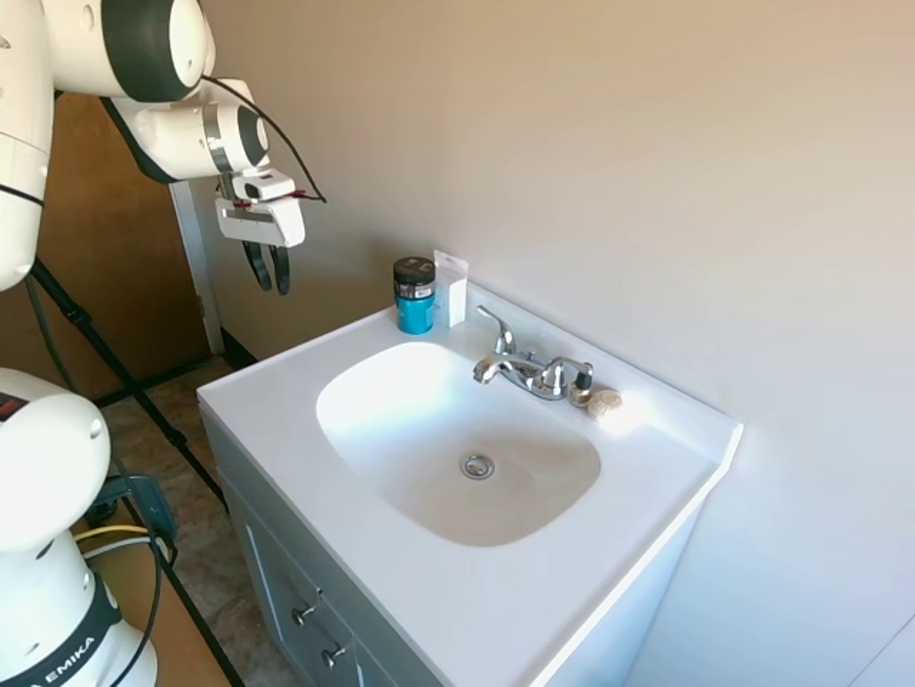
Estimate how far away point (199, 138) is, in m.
0.78
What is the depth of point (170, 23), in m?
0.41
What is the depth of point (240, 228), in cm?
97.4
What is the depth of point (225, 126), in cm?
77.8
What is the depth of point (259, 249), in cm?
100.1
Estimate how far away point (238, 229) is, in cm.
98.1
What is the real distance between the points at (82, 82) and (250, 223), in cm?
52.8
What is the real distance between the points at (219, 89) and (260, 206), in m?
0.17
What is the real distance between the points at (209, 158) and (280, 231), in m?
0.15
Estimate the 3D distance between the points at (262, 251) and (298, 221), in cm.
13.5
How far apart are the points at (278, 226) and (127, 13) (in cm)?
51.7
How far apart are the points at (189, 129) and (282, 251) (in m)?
0.24
